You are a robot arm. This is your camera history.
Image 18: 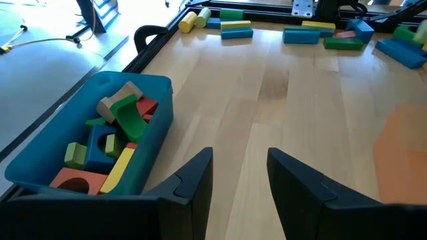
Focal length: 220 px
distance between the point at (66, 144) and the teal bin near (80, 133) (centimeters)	2.4
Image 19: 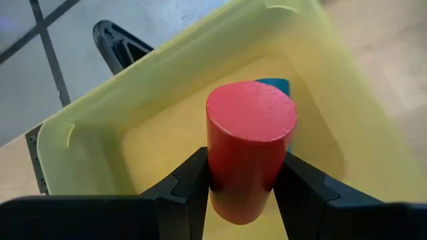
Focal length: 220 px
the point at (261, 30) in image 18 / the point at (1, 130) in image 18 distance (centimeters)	195.6
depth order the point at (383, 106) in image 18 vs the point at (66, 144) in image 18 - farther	point at (383, 106) in image 18
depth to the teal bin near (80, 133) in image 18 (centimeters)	29.9
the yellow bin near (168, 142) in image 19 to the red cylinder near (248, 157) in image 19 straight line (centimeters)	13.3
